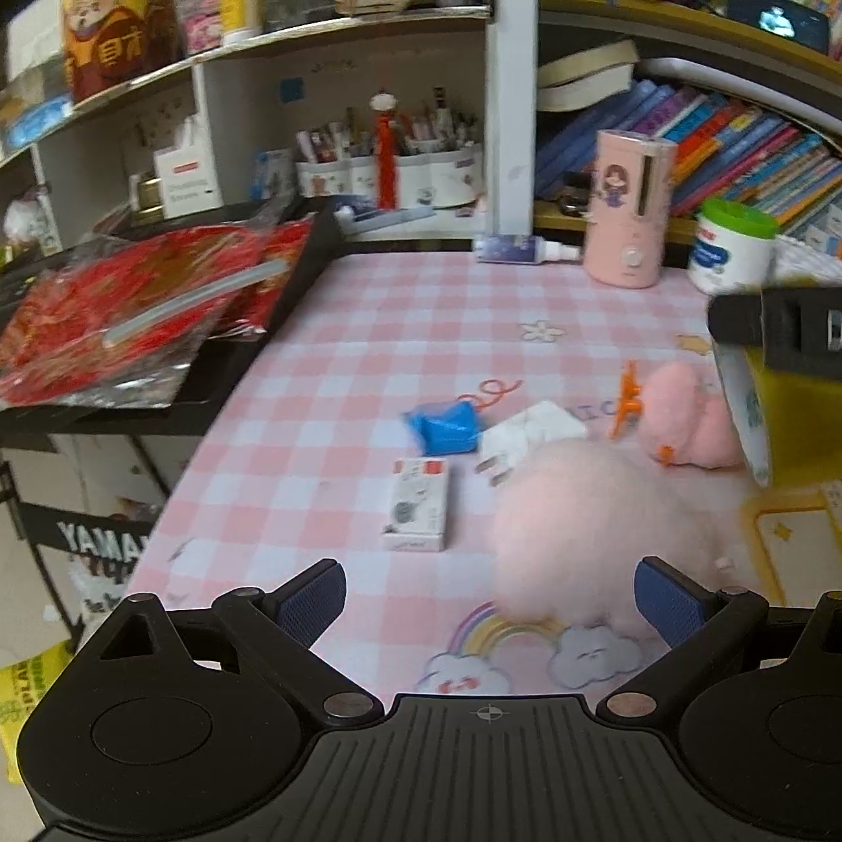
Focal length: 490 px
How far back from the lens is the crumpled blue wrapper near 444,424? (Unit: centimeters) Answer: Approximately 28.9 centimeters.
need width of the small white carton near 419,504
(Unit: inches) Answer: Approximately 1.2 inches.
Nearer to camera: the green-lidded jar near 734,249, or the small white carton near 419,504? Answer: The small white carton.
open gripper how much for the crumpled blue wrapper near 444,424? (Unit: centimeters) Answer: Approximately 2.9 centimeters.
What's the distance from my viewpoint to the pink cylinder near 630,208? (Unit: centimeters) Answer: Approximately 42.3 centimeters.
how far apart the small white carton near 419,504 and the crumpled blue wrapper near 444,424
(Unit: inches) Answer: Approximately 2.2 inches.
